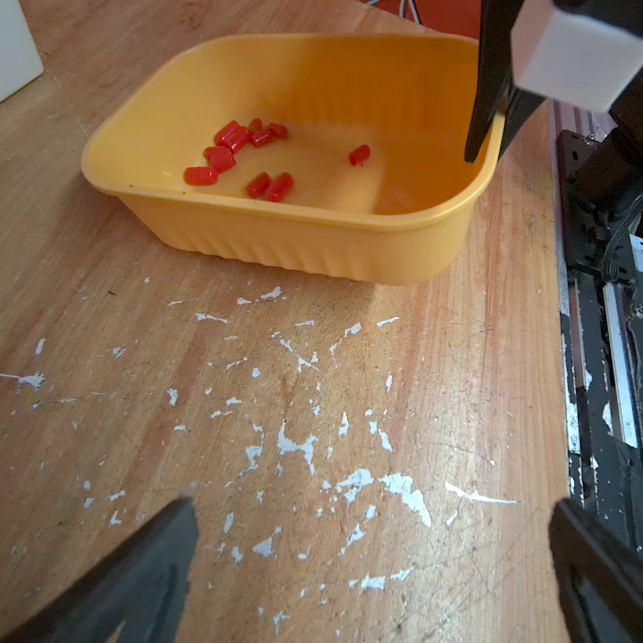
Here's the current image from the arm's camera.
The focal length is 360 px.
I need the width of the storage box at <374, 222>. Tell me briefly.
The span of the storage box at <374, 222> from edge to edge is 23.8 centimetres.

